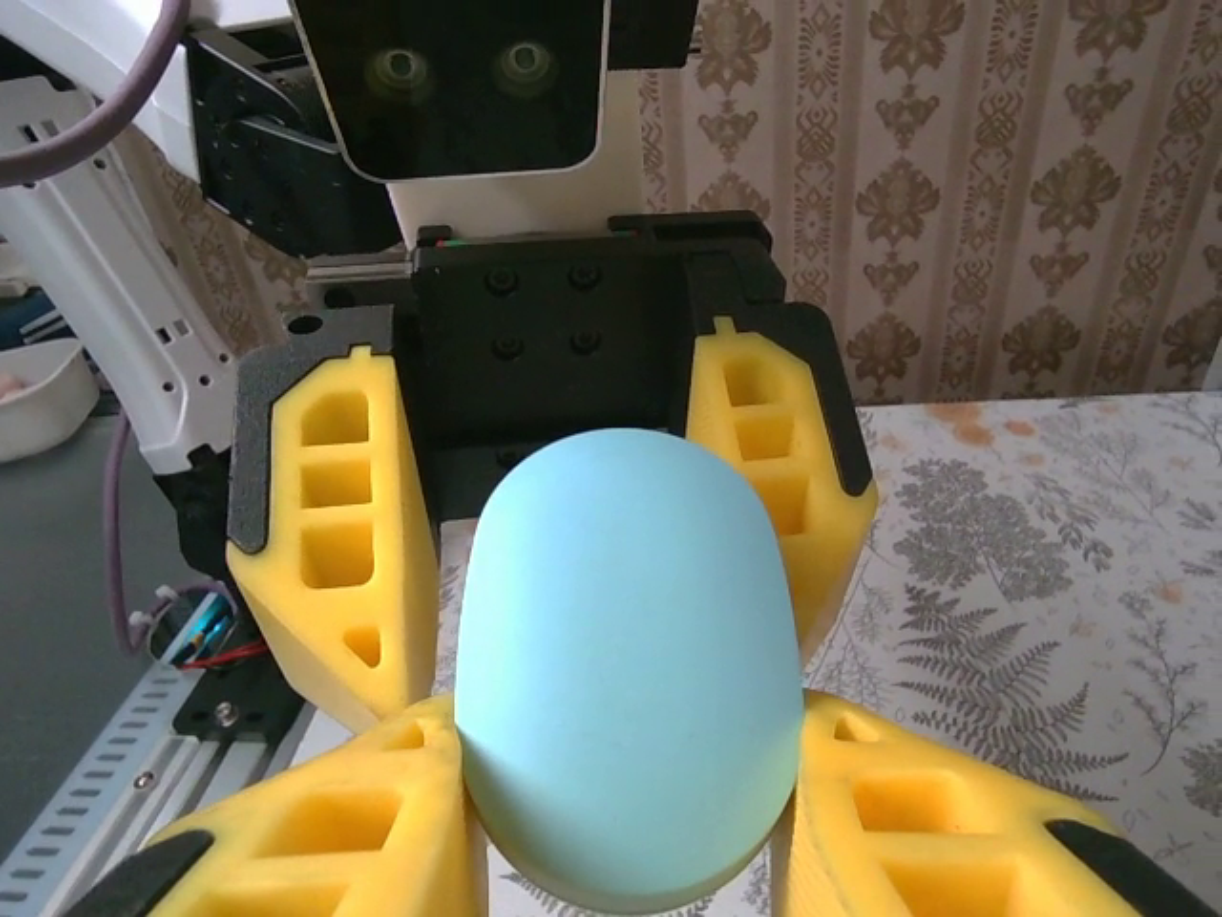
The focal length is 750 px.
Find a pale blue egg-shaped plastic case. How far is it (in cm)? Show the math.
Pixel: (631, 686)
Edges: (457, 671), (799, 671)
Apparent size = 799 - 457 = 342 px
True size ≈ 3.9 cm
Distance from the camera = focal length · true size / apparent size = 750 · 3.9 / 342 = 8.6 cm
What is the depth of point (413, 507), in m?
0.121
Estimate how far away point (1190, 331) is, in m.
0.670
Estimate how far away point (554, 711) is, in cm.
7.9
